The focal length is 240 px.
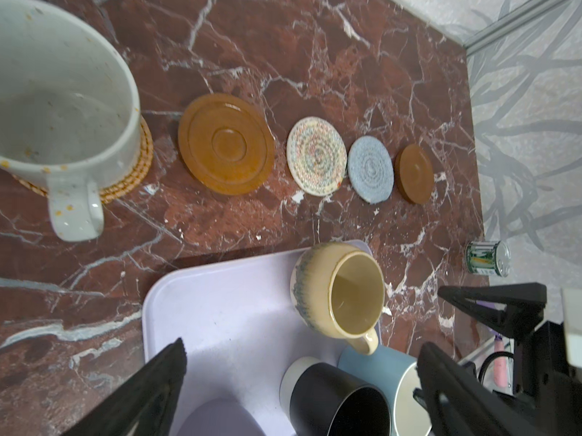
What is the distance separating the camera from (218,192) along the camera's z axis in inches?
11.08

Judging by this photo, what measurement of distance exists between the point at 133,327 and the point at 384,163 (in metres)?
0.408

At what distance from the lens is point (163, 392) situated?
0.083 metres

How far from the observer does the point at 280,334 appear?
30.6 cm

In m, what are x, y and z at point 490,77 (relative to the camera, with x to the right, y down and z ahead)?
(0.550, -0.361, 0.649)

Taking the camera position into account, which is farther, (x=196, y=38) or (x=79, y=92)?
(x=196, y=38)

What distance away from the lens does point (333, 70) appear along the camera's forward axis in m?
0.386

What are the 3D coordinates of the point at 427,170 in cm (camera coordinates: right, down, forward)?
(27.8, -8.9, 48.5)

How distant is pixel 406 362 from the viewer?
0.284 metres

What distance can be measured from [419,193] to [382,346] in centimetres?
27.7

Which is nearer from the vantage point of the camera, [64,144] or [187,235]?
[64,144]

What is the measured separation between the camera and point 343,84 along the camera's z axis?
395 millimetres

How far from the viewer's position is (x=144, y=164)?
244 millimetres

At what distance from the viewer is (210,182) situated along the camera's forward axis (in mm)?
268

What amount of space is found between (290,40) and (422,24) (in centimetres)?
38.4

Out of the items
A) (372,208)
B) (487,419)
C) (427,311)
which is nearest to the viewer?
(487,419)

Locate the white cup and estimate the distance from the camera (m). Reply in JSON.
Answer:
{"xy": [40, 95], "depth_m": 0.198}

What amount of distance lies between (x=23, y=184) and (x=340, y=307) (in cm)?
32.0
